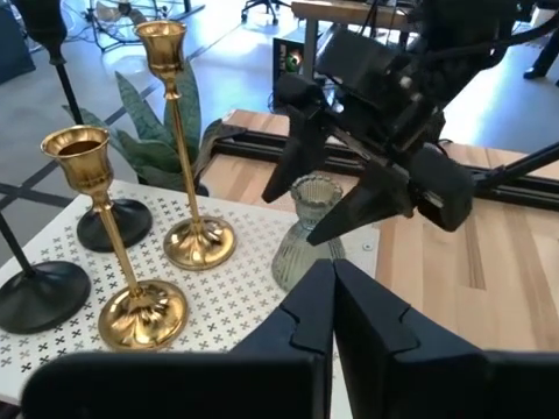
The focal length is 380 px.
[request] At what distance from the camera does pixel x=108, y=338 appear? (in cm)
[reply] The camera is separated from pixel x=108, y=338 by 28.4 centimetres.
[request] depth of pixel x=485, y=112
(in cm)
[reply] The depth of pixel x=485, y=112 is 278.4 centimetres.
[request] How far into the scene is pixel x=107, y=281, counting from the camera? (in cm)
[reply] Pixel x=107, y=281 is at a depth of 33.2 centimetres.
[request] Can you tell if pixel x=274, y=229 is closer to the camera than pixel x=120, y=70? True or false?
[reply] True.
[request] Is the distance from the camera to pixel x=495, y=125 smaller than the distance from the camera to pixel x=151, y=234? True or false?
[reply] False.
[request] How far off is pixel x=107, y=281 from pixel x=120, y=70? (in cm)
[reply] The distance separating pixel x=120, y=70 and pixel x=107, y=281 is roughly 342.5 centimetres.
